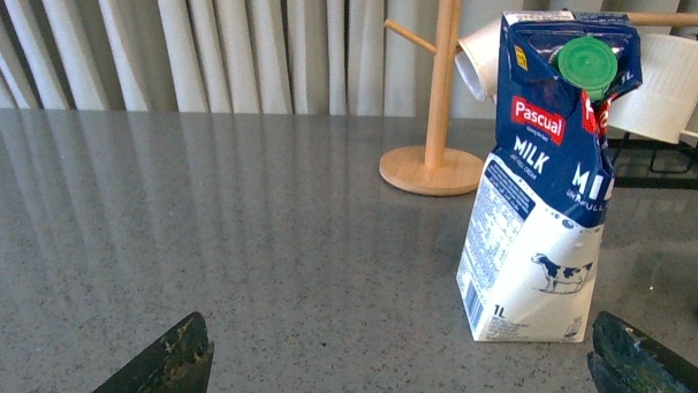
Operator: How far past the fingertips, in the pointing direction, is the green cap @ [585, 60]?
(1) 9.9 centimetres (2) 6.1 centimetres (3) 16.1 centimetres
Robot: (3) 16.1 centimetres
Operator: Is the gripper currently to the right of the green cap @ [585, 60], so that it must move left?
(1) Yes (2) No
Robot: (2) No
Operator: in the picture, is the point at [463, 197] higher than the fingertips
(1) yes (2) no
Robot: (1) yes
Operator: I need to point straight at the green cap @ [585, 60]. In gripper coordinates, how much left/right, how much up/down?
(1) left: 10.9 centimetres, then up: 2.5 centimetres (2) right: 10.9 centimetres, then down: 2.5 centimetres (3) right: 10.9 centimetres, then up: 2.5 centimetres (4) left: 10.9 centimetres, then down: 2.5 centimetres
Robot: (3) right: 10.9 centimetres, then up: 2.5 centimetres
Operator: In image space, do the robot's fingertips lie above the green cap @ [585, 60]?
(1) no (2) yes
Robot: (1) no
